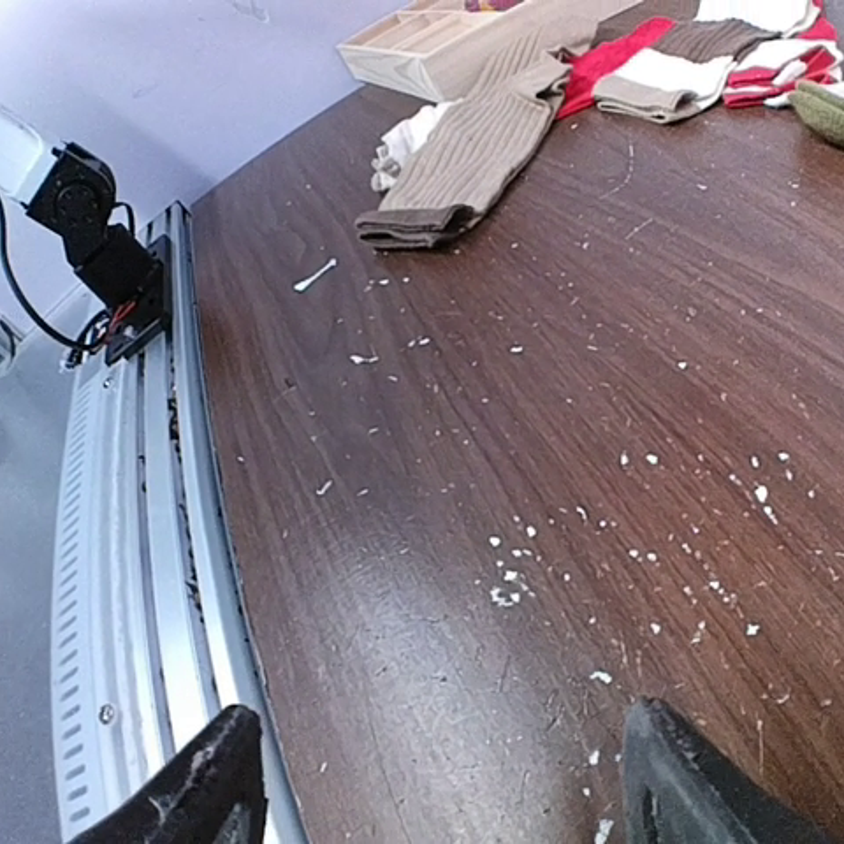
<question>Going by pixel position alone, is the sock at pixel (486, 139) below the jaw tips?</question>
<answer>nope</answer>
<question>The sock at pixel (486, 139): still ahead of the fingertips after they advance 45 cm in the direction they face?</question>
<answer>nope</answer>
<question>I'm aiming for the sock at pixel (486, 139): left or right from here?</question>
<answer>right</answer>
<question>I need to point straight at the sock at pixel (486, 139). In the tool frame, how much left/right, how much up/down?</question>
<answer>3.2 cm right; 11.1 cm up</answer>
